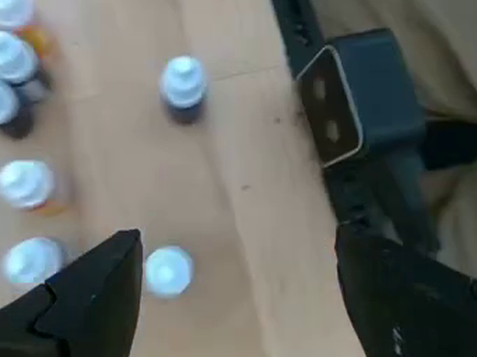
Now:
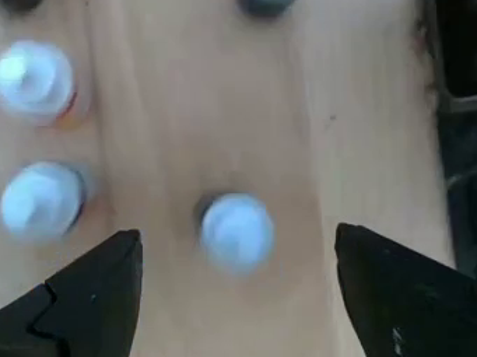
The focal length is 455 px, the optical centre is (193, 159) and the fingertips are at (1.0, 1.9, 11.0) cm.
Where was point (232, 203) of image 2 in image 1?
[167, 254]
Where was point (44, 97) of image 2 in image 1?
[31, 192]
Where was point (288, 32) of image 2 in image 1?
[206, 131]
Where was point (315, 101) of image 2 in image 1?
[231, 177]
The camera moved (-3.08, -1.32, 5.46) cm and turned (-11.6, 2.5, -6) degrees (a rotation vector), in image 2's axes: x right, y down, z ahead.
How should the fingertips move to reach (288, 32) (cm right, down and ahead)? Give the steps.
Same point in image 1: (206, 131)
Lens distortion: small
Without the rotation = (206, 131) rotated by (11.6, -2.5, 6) degrees = (194, 37)
Disparity in x = 194 - 288 = -94 px
Pixels from centre = 194 - 193 = 1 px
Depth = (focal length · move right - pixels from centre · move ahead) / disparity = (455 · (-3.08) - 1 · 5.46) / (-94) = (-1401.4 - 5.46) / (-94) = -1406.86 / (-94) = 15.0 cm
Right of the camera = (x - centre x) · depth / focal length = (288 - 193) · 15.0 / 455 = 3.1 cm
Down from the camera = (y - centre y) · depth / focal length = (32 - 159) · 15.0 / 455 = -4.2 cm
From the fingertips = (right, down, depth) - fingertips = (3.1, -4.2, 15.0) - (1.0, 1.9, 11.0) = (2.1, -6.1, 4.0) cm
Between the fingers? no
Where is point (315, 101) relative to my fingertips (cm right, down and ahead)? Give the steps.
Same point in image 1: (231, 177)
Lens distortion: small
Without the rotation = (231, 177) rotated by (11.6, -2.5, 6) degrees = (214, 87)
Disparity in x = 214 - 315 = -101 px
Pixels from centre = 214 - 193 = 21 px
Depth = (focal length · move right - pixels from centre · move ahead) / disparity = (455 · (-3.08) - 21 · 5.46) / (-101) = (-1401.4 - 114.66) / (-101) = -1516.06 / (-101) = 15.0 cm
Right of the camera = (x - centre x) · depth / focal length = (315 - 193) · 15.0 / 455 = 4.0 cm
Down from the camera = (y - centre y) · depth / focal length = (101 - 159) · 15.0 / 455 = -1.9 cm
From the fingertips = (right, down, depth) - fingertips = (4.0, -1.9, 15.0) - (1.0, 1.9, 11.0) = (3.0, -3.8, 4.0) cm
Between the fingers? no
